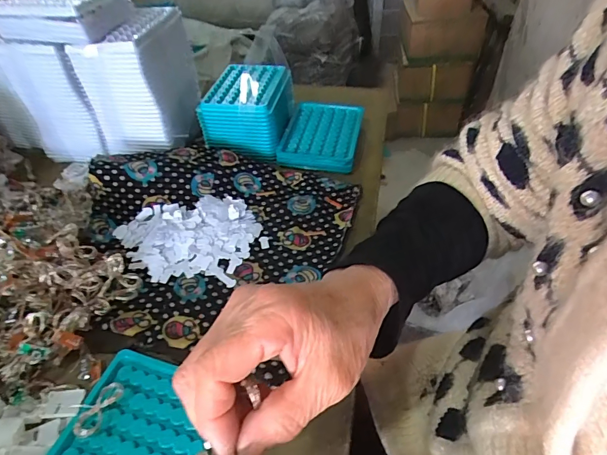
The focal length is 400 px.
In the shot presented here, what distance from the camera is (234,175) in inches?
18.50

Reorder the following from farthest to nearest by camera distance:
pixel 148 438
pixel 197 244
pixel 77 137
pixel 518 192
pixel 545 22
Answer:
pixel 545 22 > pixel 77 137 > pixel 197 244 > pixel 518 192 > pixel 148 438

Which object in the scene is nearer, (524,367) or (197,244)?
(524,367)

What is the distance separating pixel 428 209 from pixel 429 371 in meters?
0.174

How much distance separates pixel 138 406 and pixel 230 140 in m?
0.329

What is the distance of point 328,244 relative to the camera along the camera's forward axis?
40.8 cm

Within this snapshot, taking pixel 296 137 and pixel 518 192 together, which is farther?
pixel 296 137

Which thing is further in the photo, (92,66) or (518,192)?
(92,66)

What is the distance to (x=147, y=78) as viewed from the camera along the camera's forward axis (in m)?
0.436

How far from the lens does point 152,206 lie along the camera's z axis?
1.433ft

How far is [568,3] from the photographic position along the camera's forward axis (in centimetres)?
121.2

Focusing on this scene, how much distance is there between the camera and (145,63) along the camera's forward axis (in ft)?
1.403

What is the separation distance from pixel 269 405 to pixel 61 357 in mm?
223

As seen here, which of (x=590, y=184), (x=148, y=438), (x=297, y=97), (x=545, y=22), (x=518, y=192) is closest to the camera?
(x=590, y=184)

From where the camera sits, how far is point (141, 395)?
29.5cm

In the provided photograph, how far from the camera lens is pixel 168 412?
287mm

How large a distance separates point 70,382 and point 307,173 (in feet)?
1.063

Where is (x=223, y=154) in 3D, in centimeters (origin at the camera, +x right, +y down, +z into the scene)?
(-9.7, -8.8, 48.1)

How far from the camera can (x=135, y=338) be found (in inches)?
12.88

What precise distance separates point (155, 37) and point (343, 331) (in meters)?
0.396

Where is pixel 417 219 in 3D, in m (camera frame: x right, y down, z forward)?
(0.088, -0.006, 0.317)

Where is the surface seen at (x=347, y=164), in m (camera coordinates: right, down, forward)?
(0.053, -0.078, 0.498)

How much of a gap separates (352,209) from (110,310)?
0.863 feet
